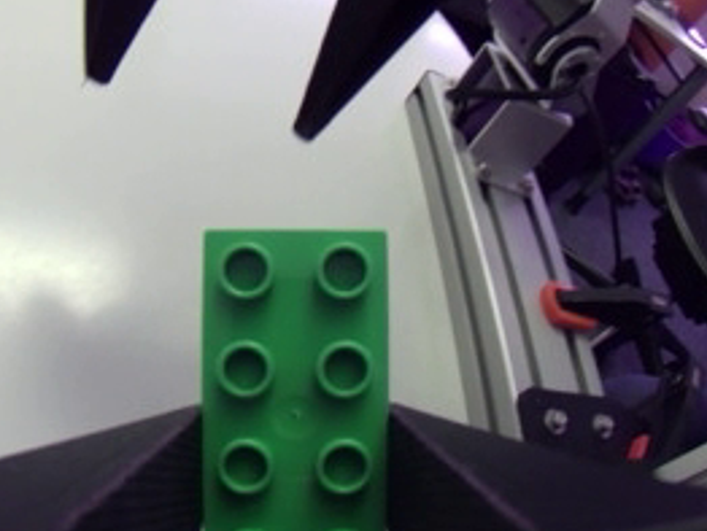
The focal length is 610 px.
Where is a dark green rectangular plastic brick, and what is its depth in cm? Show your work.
Pixel: (298, 292)
Opposite edges: (203, 411), (387, 411)
Apparent size = 387 − 203 = 184 px
Actual size ≈ 3.1 cm
Distance = focal length × actual size / apparent size = 610 × 3.1 / 184 = 10.3 cm
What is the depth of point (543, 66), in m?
0.328
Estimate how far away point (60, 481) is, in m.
0.059
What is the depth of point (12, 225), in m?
0.282
